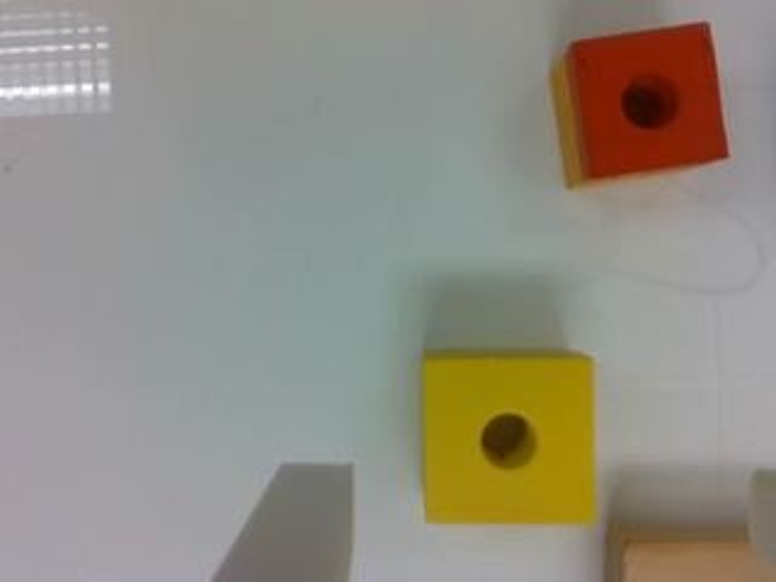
Q1. Making a two-panel strip of the orange-topped cube at <636, 93> and the yellow block at <508, 415> arranged as they are in the photo, which panel goes on the right, the orange-topped cube at <636, 93> or the yellow block at <508, 415>? Answer in JSON.
A1. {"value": "the orange-topped cube"}

Q2. If the robot collected items in top-down order as shown in the photo, which of the orange-topped cube at <636, 93> or the yellow block at <508, 415> would be collected earlier? Answer in JSON.
A2. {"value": "the orange-topped cube"}

Q3. When the wrist drifts right in the image from above the yellow block at <508, 415>, is it going toward or away from the orange-topped cube at <636, 93>? Answer in JSON.
A3. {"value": "toward"}

